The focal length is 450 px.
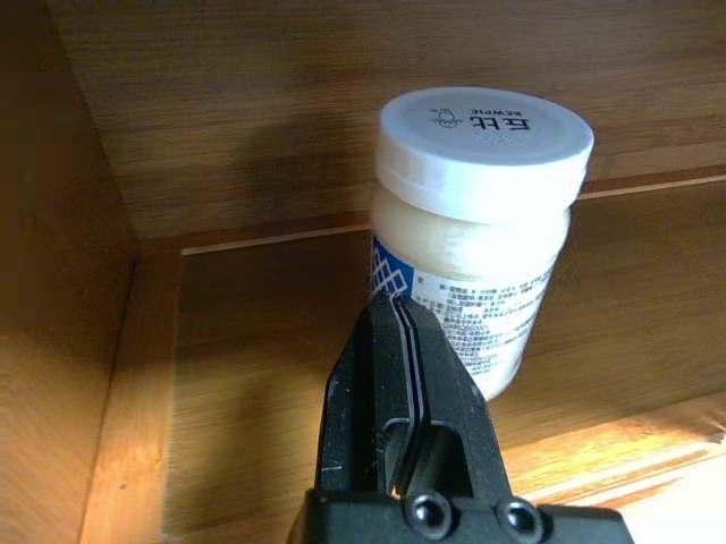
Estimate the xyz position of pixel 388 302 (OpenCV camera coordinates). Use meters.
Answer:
(0.006, 0.006, 0.100)

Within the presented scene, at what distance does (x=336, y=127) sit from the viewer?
8.97 inches

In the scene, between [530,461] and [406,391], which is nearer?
[406,391]

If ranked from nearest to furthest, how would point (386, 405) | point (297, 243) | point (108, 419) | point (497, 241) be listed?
1. point (386, 405)
2. point (497, 241)
3. point (108, 419)
4. point (297, 243)

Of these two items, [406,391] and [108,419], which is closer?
[406,391]

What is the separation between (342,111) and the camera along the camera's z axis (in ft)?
0.733

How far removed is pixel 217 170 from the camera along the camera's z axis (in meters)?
0.222

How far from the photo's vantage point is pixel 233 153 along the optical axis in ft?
0.720

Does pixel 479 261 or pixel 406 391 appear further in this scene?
pixel 479 261

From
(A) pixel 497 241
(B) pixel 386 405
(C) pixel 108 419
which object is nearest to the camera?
(B) pixel 386 405

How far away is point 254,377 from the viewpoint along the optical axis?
0.549 ft

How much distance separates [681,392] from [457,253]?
0.129 m

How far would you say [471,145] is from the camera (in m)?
0.113

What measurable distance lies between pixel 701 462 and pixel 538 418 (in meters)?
0.057

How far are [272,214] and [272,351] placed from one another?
97mm

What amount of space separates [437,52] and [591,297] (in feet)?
0.471

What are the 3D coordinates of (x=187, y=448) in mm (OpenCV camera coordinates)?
(-67, 67, 168)

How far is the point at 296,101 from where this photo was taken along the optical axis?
215mm

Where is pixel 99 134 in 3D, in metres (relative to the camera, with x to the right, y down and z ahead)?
(-0.130, -0.069, 0.218)

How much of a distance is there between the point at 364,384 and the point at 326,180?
18.1cm

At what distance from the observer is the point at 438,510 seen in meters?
0.058

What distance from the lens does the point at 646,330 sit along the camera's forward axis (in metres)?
0.204

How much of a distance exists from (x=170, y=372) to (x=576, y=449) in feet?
0.559
